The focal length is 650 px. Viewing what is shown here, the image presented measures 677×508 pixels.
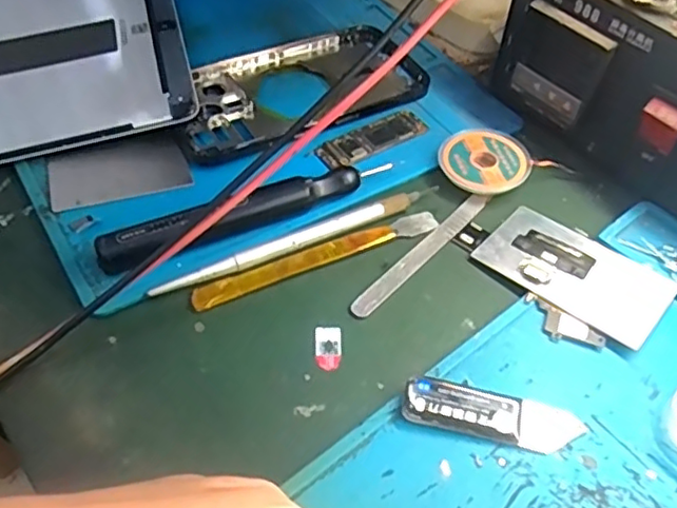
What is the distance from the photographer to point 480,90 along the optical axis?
371mm

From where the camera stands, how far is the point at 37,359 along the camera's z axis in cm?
25.3

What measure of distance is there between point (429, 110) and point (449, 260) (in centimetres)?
10.5

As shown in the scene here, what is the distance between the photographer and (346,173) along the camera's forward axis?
1.025 ft

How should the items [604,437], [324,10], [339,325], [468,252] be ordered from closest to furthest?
[604,437] < [339,325] < [468,252] < [324,10]

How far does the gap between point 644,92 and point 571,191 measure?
0.198ft

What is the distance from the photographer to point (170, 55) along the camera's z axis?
1.164 ft

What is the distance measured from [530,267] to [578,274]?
0.021 meters

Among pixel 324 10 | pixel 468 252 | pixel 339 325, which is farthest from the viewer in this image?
pixel 324 10

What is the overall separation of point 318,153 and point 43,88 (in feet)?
0.551

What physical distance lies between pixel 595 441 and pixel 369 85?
16.1cm

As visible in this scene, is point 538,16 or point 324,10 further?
point 324,10

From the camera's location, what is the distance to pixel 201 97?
35.1 centimetres

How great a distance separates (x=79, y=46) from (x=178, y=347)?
0.203 metres

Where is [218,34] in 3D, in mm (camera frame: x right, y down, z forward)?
(-73, -133, 393)

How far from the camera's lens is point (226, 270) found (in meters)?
0.284

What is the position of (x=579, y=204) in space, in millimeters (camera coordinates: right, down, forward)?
(121, -25, 324)

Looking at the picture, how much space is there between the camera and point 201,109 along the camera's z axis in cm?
34.0

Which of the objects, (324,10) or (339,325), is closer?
(339,325)

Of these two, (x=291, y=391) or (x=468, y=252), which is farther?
(x=468, y=252)

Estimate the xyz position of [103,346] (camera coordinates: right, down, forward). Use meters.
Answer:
(-0.095, 0.037, 0.262)

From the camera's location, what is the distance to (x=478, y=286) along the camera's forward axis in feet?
0.948

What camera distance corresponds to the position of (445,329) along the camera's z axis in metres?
0.275
